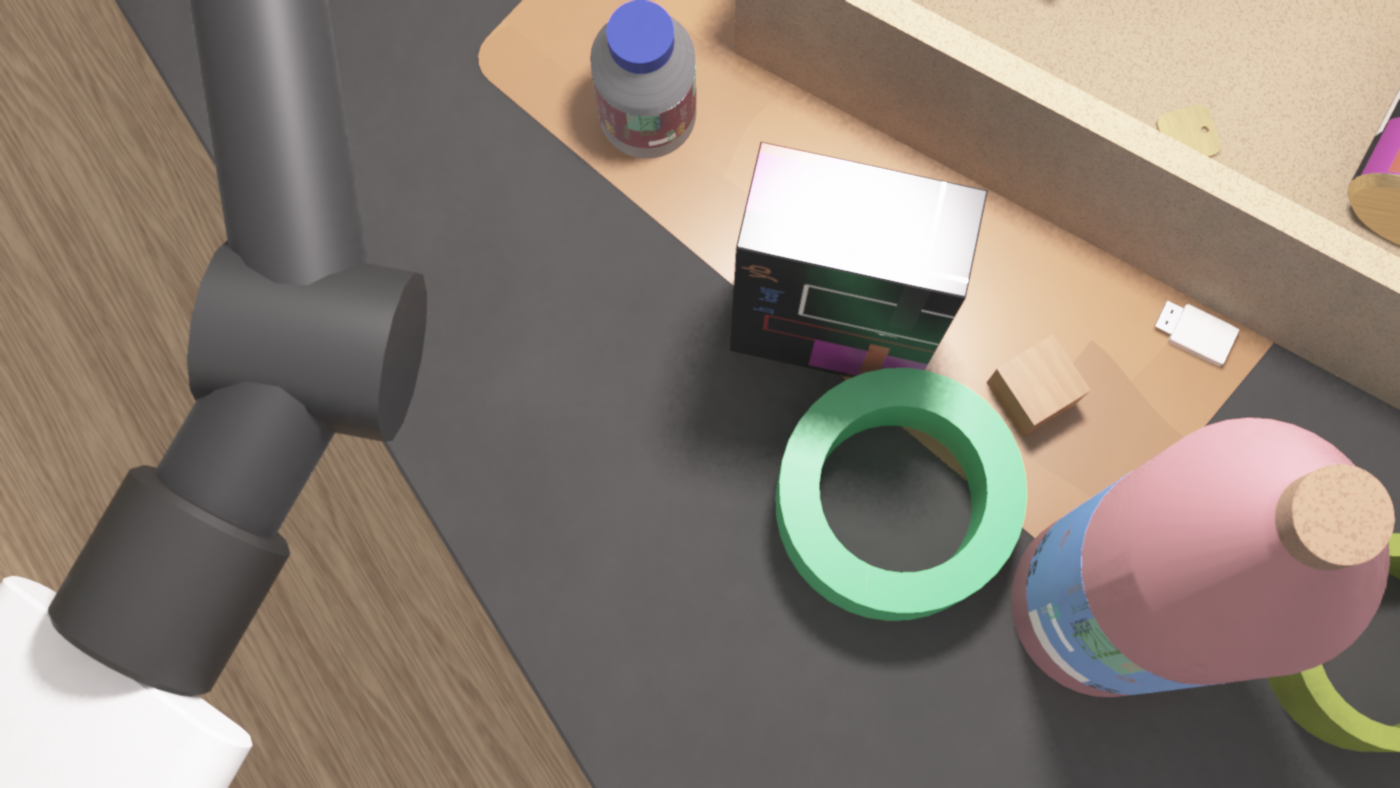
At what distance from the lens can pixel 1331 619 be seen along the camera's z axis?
55.2 centimetres

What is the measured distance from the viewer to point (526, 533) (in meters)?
0.820

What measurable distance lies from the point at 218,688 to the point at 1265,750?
1.047 meters

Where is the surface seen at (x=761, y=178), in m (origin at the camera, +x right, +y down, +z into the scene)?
(0.024, -0.084, 0.669)

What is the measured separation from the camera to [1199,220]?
0.756 meters

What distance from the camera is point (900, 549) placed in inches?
32.18

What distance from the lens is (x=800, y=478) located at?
2.543 feet

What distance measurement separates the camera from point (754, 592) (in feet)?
2.669

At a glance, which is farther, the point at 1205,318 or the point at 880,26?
the point at 1205,318

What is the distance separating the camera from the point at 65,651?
0.621 meters

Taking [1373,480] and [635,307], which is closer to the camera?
[1373,480]

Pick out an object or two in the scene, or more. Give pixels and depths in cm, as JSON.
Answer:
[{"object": "bottle", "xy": [1208, 565], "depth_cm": 55.2}]

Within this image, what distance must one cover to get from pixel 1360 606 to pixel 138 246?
1.345m

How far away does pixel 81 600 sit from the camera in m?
0.602

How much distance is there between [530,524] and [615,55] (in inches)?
8.83

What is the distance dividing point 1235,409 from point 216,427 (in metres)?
0.483

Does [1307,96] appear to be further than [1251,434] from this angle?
Yes

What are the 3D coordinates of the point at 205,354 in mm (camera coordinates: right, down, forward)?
(-175, -14, 609)
